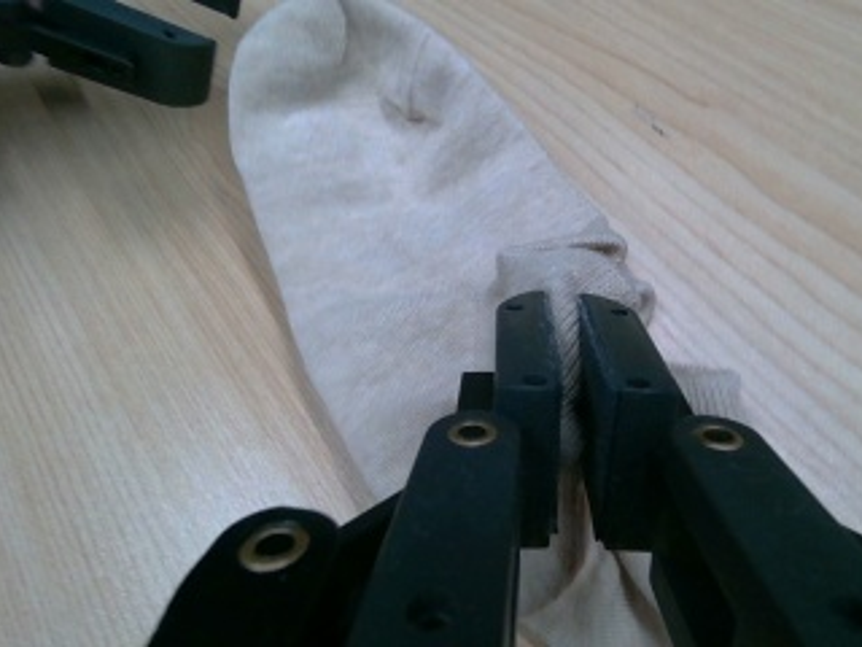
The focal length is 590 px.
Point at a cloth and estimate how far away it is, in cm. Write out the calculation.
Pixel: (424, 219)
Endpoints: (320, 392), (624, 254)
Size in the image = sqrt((624 - 320)^2 + (392 - 254)^2) = 334 px
True size: about 8.7 cm
Distance from the camera = focal length * true size / size in the image = 590 * 8.7 / 334 = 15.4 cm
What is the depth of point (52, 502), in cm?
14.5
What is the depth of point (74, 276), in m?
0.182
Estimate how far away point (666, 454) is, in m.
0.072
